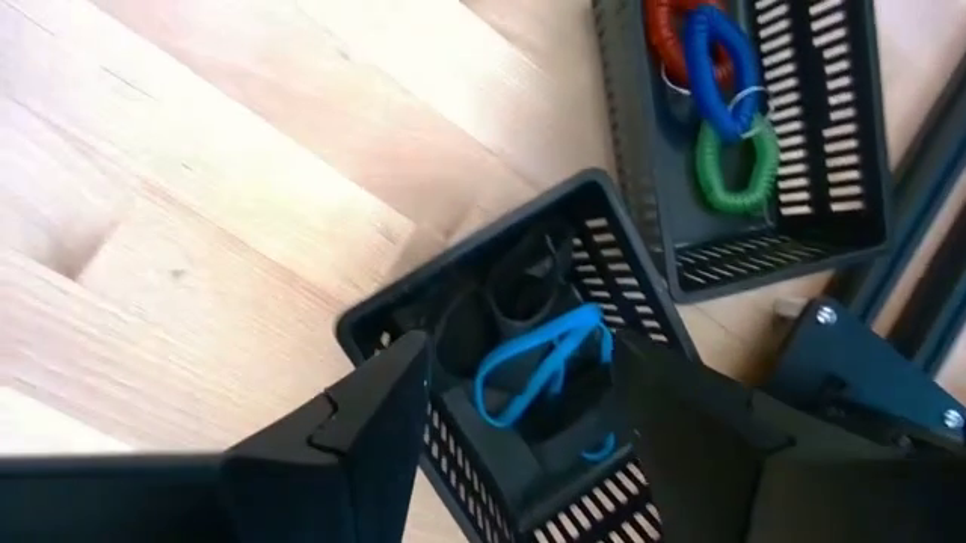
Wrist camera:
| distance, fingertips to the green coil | 18.6 centimeters |
